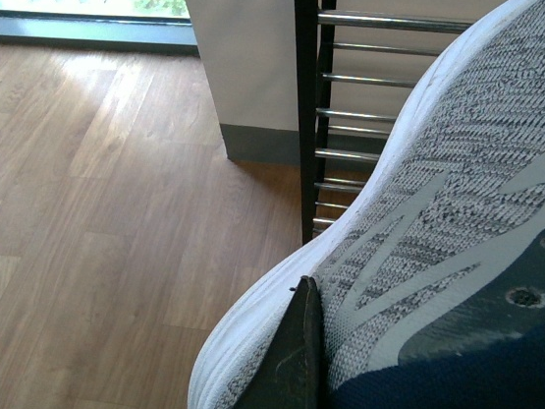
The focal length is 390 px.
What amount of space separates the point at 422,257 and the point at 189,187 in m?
0.747

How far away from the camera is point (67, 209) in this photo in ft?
2.604

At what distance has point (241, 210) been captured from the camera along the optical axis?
75.8 cm

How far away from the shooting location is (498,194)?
0.081 meters

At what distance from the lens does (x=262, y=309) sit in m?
0.116

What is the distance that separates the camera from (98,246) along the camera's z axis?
743 mm

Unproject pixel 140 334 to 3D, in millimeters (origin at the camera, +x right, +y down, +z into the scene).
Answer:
(-216, 214, 646)

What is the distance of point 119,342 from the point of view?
64.1 centimetres

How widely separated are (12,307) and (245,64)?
57.6 cm

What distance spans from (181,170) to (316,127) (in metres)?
0.503

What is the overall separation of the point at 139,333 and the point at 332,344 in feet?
2.106

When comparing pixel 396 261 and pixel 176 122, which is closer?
pixel 396 261

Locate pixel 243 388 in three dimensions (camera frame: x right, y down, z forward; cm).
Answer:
(-0.7, 4.4, 9.4)

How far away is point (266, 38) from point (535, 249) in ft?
1.720

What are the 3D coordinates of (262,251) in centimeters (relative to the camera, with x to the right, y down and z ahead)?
(-1.7, 8.4, 70.9)

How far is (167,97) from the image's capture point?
93.2cm

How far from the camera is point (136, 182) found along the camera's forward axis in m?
0.816

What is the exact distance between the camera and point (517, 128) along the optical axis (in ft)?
0.309

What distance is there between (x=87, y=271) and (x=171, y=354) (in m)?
0.229

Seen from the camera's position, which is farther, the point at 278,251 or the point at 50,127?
the point at 50,127

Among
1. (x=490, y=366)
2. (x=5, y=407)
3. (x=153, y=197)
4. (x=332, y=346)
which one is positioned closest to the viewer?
(x=490, y=366)

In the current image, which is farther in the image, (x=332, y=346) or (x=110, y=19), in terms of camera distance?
(x=110, y=19)

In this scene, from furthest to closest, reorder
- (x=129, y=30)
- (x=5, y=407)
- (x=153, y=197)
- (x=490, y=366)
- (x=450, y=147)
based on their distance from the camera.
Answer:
(x=129, y=30) > (x=153, y=197) > (x=5, y=407) > (x=450, y=147) > (x=490, y=366)
